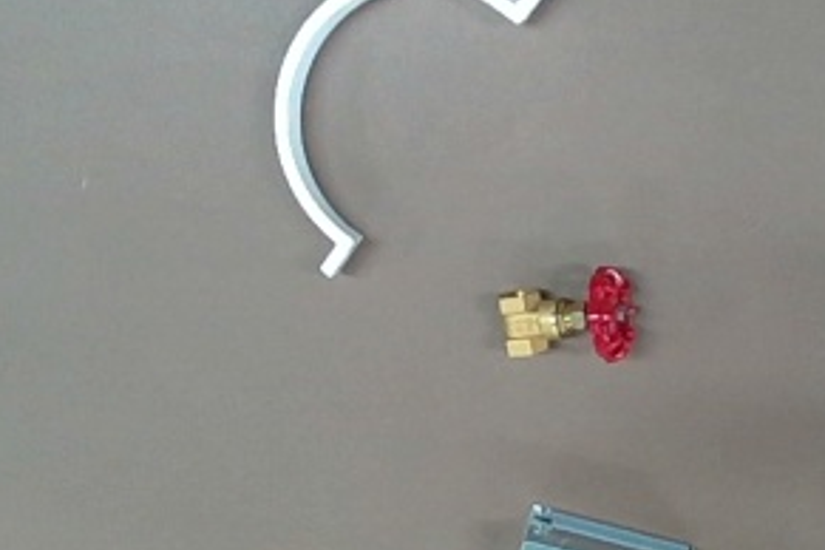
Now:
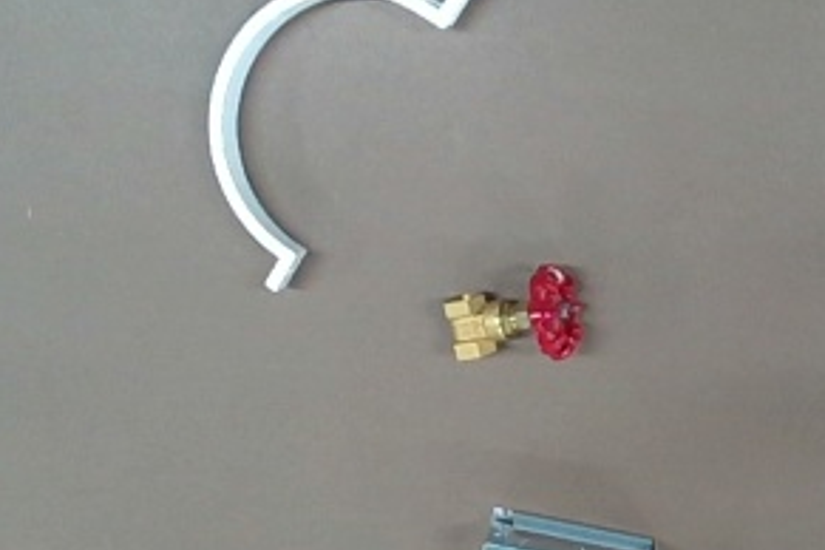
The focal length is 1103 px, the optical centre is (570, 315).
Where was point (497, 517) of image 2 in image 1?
[536, 515]
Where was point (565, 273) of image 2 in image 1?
[624, 276]
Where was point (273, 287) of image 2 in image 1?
[327, 273]
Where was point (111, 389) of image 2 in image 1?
[155, 366]
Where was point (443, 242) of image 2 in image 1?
[501, 237]
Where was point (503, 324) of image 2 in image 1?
[557, 323]
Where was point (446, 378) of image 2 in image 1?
[495, 373]
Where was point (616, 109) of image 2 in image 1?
[684, 114]
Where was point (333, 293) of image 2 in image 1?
[386, 282]
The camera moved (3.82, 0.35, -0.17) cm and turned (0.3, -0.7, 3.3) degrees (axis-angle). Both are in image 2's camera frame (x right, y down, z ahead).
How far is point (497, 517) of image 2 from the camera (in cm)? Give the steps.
In image 1: (536, 515)
Lens distortion: small
With the camera's turn undone = (536, 515) rotated by (-0.3, 0.7, -3.3) degrees = (561, 522)
Parallax in x = 561 - 497 = 64 px
Pixels from centre = 561 - 570 = -9 px
Depth = (focal length * move right - pixels from centre * move ahead) / parallax = (1103 * 3.82 - (-9) * (-0.17)) / 64 = (4213.46 - 1.53) / 64 = 4211.93 / 64 = 65.8 cm
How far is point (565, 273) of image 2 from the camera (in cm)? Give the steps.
In image 1: (624, 276)
Lens distortion: small
With the camera's turn undone = (624, 276) rotated by (-0.3, 0.7, -3.3) degrees = (635, 278)
Parallax in x = 635 - 565 = 70 px
Pixels from centre = 635 - 570 = 65 px
Depth = (focal length * move right - pixels from centre * move ahead) / parallax = (1103 * 3.82 - 65 * (-0.17)) / 70 = (4213.46 - (-11.05)) / 70 = 4224.51 / 70 = 60.4 cm
